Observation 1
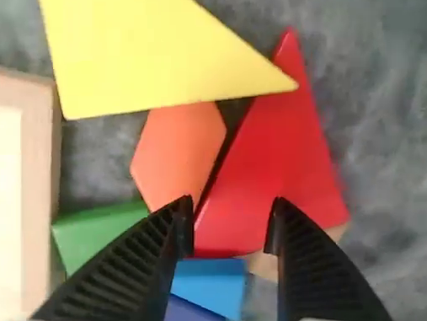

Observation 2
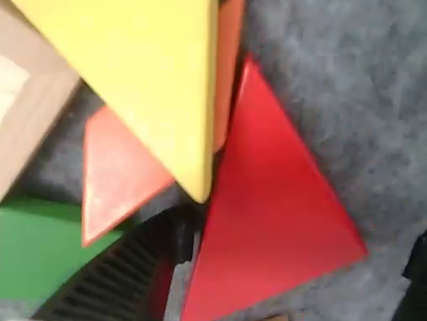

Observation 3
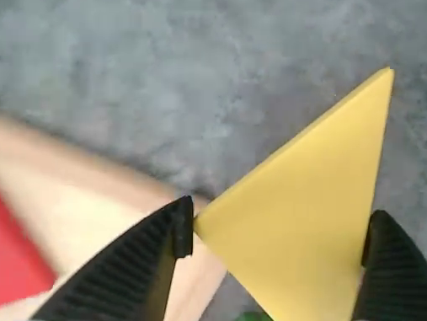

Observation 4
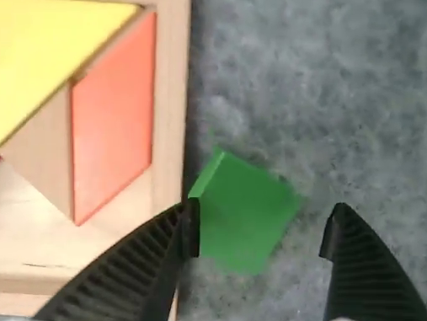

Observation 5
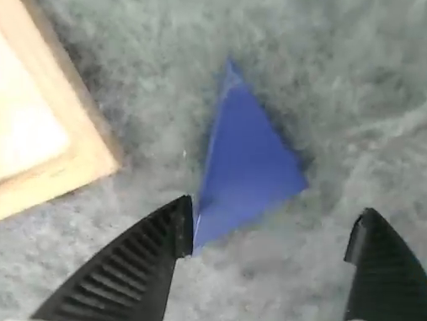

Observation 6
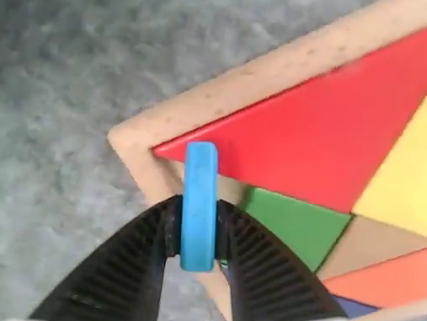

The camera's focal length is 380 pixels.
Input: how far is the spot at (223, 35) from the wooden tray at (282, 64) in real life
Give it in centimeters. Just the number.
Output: 2.1
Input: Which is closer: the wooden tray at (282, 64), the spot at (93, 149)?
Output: wooden tray at (282, 64)
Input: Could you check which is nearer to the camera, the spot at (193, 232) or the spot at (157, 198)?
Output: spot at (193, 232)
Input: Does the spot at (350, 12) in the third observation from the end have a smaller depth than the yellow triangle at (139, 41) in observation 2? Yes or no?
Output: no
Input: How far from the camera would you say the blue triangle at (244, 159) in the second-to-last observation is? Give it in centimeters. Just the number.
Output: 12.3
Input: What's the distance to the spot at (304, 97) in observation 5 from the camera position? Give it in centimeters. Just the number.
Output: 11.9
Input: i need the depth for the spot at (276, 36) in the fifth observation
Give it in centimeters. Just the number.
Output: 11.2
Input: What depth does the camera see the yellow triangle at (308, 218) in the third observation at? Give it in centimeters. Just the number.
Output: 11.6
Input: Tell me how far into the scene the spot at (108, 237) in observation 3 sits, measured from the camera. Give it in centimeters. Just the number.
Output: 15.9
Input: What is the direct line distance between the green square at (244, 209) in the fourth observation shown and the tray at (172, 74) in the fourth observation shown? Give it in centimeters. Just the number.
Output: 5.1
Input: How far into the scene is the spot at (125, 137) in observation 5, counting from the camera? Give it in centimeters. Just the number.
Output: 12.7
